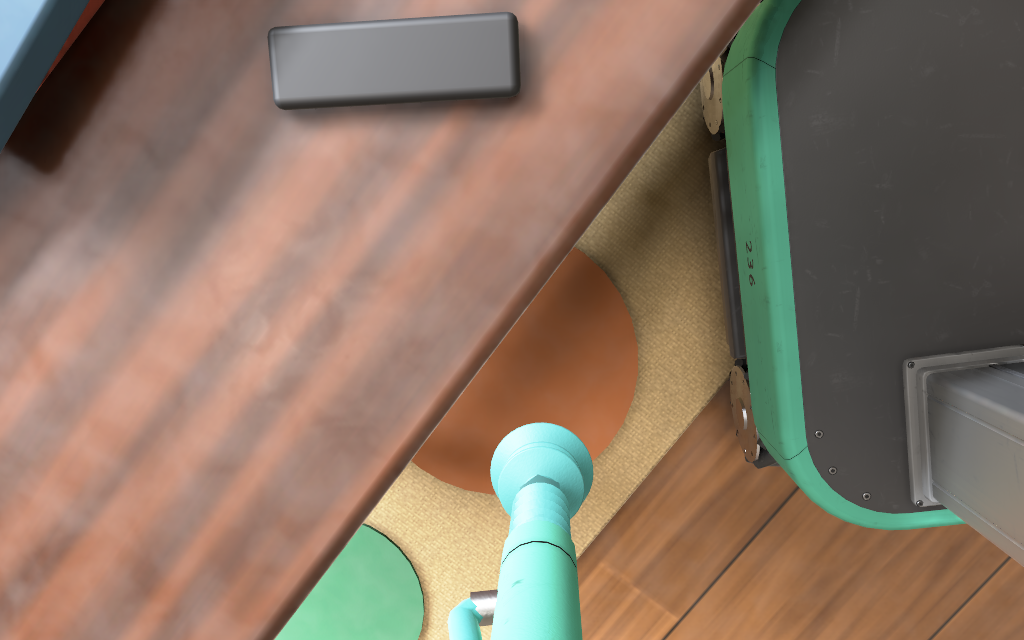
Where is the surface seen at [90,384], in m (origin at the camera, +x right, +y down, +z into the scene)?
(-0.262, 0.040, 0.438)

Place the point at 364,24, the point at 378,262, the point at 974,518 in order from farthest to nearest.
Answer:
the point at 974,518
the point at 378,262
the point at 364,24

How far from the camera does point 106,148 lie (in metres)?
0.415

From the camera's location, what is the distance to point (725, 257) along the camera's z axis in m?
0.794

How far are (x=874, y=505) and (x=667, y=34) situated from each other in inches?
20.05

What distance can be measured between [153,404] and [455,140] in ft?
0.814

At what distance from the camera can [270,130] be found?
16.05 inches

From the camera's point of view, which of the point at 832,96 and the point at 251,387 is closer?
the point at 251,387

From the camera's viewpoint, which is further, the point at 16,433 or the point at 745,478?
the point at 745,478

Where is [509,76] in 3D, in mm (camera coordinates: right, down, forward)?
(-1, -132, 384)

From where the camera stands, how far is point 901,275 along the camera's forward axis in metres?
0.636

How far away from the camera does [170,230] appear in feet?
1.379

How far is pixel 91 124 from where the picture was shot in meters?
0.413

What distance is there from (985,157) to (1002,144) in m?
0.017

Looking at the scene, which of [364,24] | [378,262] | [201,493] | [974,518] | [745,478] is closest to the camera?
[364,24]

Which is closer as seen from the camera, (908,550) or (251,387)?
(251,387)

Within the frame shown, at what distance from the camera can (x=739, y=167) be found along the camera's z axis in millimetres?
690

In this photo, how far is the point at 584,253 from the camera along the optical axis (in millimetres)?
889

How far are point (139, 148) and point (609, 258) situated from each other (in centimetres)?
59.1

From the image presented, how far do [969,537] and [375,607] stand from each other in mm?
807

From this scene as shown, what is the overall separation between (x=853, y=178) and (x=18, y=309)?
25.49 inches

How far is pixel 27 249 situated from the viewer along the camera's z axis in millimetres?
427

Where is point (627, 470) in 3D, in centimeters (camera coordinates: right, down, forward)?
(15.3, 20.0, 93.7)
